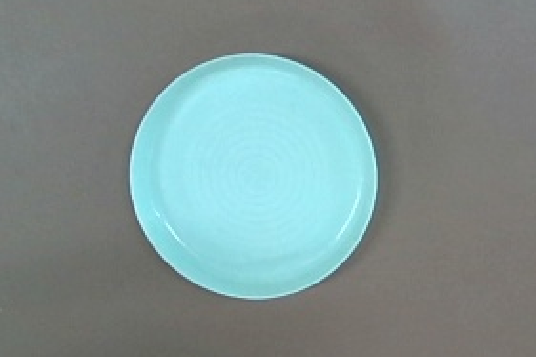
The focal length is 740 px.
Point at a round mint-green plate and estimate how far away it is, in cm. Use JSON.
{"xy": [254, 176], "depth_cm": 56.5}
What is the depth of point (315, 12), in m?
0.550
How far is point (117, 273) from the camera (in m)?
0.575
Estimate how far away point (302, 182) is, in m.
0.565
